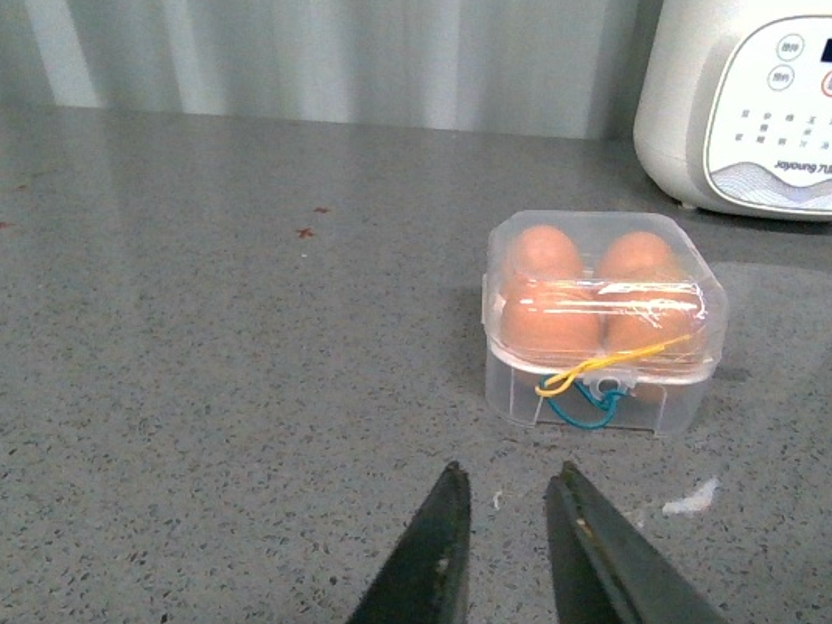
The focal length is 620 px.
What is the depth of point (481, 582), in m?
0.20
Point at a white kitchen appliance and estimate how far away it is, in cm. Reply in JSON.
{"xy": [792, 103], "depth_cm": 42.9}
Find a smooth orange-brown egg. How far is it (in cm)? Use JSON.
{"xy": [549, 324], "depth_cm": 24.9}
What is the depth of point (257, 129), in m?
0.70
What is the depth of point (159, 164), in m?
0.57
